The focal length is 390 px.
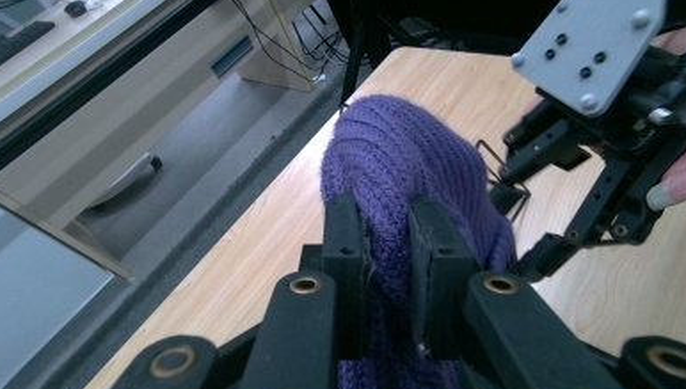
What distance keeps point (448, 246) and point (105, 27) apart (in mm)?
1343

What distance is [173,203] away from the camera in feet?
5.409

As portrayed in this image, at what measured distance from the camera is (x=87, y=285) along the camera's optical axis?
1.340 meters

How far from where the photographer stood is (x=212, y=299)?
0.525m

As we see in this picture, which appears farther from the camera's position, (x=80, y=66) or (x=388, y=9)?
(x=388, y=9)

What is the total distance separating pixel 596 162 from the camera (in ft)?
1.524

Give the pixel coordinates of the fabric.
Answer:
[400,157]

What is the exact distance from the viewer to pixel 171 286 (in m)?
1.359

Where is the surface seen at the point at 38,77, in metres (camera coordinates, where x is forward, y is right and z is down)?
(1.036, -0.823, -0.316)

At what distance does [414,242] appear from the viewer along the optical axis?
0.296ft

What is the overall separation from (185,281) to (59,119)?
606 mm

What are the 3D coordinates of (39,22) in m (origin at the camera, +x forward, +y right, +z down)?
(1.291, -1.015, -0.577)

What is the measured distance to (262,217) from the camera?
0.593 metres

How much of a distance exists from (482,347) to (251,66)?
2079mm

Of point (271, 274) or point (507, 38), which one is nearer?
point (271, 274)

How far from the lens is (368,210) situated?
99 mm

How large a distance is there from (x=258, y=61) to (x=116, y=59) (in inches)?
40.69

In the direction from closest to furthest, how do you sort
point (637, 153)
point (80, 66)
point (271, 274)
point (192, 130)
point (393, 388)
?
1. point (393, 388)
2. point (637, 153)
3. point (271, 274)
4. point (80, 66)
5. point (192, 130)
